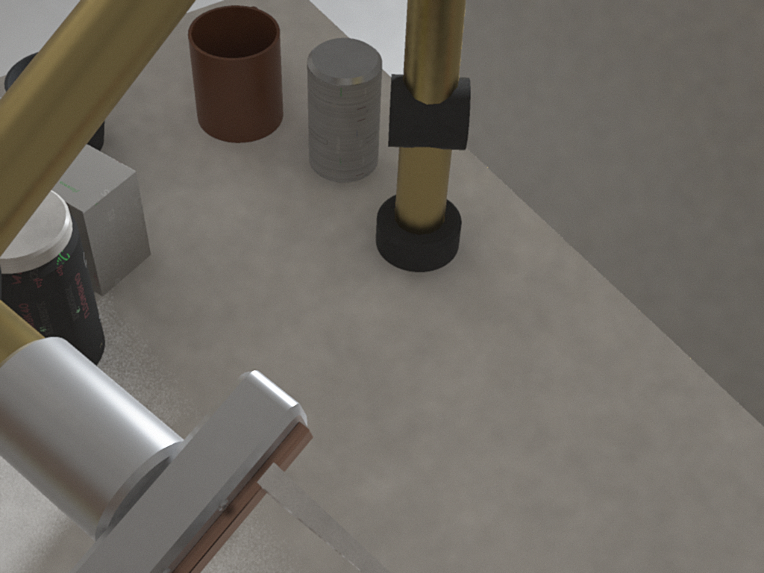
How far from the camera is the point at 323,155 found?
101.7 cm

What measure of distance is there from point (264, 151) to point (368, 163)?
0.107 metres

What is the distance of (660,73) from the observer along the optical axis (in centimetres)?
120.3

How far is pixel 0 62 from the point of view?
2.489 meters

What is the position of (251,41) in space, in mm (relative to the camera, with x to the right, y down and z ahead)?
(-127, -239, 1080)

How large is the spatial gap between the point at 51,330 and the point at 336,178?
324 millimetres

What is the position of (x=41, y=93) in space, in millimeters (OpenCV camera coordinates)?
(-156, -89, 509)

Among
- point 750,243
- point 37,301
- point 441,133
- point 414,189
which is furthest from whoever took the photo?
point 750,243

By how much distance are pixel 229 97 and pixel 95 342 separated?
286 millimetres

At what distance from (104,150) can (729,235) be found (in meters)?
0.669

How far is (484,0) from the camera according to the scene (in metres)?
1.421

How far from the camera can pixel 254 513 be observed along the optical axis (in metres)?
0.807

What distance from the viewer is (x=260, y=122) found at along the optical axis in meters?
1.062

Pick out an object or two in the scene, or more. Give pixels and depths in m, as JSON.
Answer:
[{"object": "mug", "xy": [236, 84], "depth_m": 1.019}]

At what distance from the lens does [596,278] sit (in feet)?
3.188

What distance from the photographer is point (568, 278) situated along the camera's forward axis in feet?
3.184

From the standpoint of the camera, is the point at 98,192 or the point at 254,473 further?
the point at 98,192

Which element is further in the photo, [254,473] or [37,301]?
[37,301]
